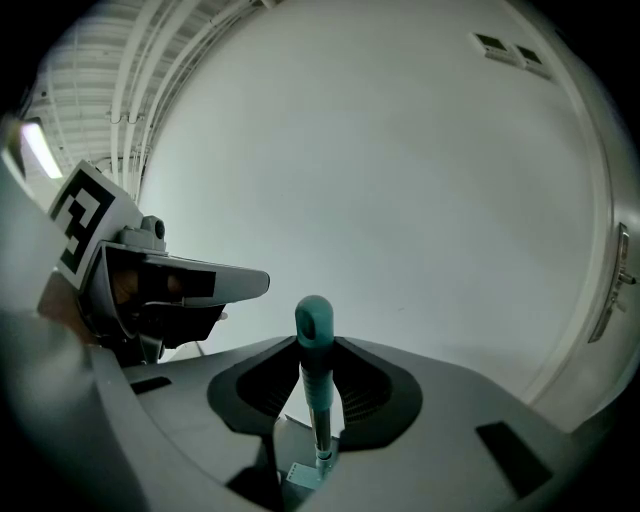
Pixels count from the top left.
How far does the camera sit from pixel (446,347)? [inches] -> 8.8
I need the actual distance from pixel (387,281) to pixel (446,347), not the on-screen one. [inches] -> 7.6
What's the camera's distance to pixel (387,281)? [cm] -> 25.7
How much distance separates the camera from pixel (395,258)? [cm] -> 24.2
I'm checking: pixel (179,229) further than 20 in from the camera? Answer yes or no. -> yes
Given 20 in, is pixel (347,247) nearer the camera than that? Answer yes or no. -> yes
